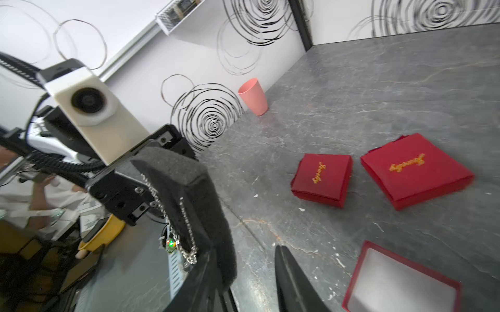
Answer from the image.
**The small red jewelry box at <320, 182>, left or right of the fingertips, and how much? Report lengths in centimeters.**
12.9 right

**What is the forward (approach-axis) distance from the jaw tips to the small red jewelry box at <320, 182>? Report lengths in centimeters.**
19.1

